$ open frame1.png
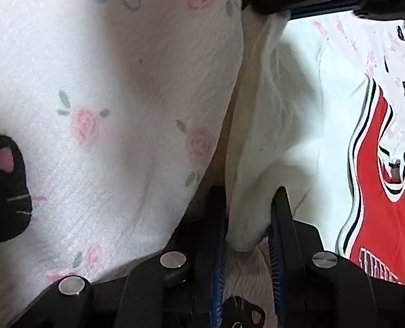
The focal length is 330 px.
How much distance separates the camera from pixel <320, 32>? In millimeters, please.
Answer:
205
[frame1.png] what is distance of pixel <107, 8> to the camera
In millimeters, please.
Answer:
83
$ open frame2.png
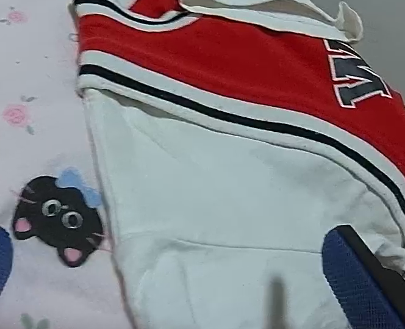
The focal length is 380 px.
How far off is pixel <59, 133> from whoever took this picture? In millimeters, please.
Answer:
135
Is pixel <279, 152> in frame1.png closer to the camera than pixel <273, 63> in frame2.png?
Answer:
yes
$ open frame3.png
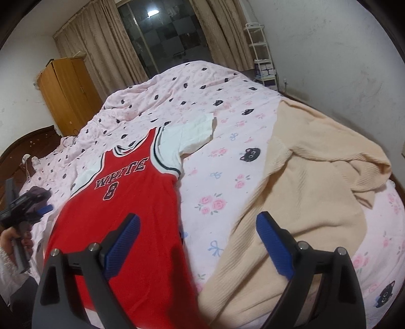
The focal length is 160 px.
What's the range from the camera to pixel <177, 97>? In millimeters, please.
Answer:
677
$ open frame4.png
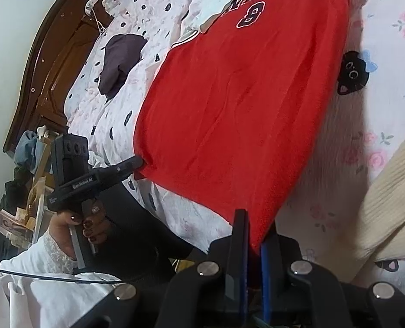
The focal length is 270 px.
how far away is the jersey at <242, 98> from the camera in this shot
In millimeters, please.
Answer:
226
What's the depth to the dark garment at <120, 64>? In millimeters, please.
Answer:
711
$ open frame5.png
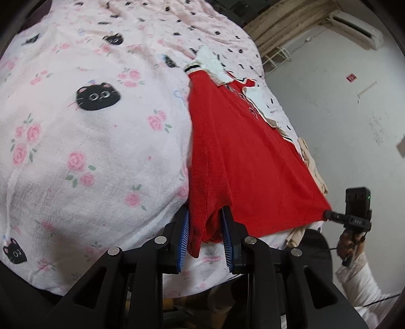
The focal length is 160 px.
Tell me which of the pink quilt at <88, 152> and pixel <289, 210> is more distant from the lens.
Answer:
pixel <289, 210>
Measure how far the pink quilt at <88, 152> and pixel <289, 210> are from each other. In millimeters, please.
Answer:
283
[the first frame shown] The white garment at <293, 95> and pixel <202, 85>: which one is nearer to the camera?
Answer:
pixel <202, 85>
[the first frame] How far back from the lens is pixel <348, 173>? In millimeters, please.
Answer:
184
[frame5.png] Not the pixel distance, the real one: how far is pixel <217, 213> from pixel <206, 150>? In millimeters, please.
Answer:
51
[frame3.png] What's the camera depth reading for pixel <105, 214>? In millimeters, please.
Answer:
229
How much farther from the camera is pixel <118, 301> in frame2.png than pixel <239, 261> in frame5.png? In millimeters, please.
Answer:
44
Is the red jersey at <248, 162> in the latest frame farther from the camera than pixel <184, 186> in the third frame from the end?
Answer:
no
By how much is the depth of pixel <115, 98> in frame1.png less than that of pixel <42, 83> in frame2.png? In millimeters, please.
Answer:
63
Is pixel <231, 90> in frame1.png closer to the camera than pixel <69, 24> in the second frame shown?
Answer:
yes
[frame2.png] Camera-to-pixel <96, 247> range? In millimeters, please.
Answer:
118
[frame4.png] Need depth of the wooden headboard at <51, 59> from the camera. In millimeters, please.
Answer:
1529
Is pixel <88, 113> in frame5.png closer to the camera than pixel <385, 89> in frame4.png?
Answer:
yes
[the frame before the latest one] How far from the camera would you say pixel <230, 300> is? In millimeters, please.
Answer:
70
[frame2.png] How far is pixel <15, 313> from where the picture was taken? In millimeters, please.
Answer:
92
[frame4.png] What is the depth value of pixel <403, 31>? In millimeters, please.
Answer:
116
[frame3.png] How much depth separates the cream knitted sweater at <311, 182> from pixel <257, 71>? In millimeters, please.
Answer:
1453
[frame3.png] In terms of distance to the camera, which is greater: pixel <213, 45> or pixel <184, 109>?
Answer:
pixel <213, 45>
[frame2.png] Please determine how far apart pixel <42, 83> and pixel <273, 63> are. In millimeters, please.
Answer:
123
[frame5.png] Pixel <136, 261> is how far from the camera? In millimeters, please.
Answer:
65
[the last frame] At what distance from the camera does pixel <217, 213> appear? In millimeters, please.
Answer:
121
